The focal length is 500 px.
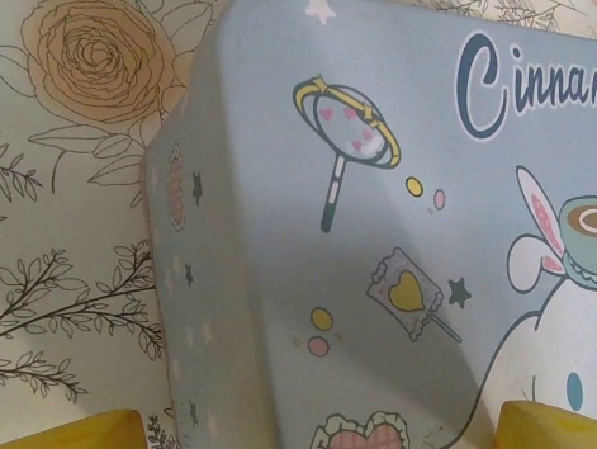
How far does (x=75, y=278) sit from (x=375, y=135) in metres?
0.088

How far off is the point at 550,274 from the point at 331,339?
0.057 m

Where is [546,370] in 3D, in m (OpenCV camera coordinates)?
(0.052, 0.031, 0.100)

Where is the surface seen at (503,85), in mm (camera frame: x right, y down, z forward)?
(44, -30, 106)

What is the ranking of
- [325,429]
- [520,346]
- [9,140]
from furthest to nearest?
[9,140] → [520,346] → [325,429]

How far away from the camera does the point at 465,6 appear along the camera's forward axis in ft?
0.728

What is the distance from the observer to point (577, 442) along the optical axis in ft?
0.232

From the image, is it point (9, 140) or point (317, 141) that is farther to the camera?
point (9, 140)

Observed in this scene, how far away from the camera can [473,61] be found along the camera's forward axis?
0.337 feet

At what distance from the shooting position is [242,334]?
0.079 meters

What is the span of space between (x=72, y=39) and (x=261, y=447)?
0.121m

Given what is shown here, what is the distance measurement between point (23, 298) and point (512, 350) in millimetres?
114

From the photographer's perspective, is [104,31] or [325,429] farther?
[104,31]

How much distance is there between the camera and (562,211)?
0.359ft

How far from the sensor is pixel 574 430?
0.246ft

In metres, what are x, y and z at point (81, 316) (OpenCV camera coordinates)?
(-0.056, 0.024, 0.128)

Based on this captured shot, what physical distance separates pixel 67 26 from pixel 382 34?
0.307 ft

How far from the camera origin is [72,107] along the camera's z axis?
13.6 centimetres

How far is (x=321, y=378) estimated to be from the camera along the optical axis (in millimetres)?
76

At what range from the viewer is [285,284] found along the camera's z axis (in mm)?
76

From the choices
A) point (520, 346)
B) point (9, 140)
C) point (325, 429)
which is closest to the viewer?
point (325, 429)

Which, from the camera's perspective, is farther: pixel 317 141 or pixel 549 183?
pixel 549 183

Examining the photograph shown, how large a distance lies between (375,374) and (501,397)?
0.100ft
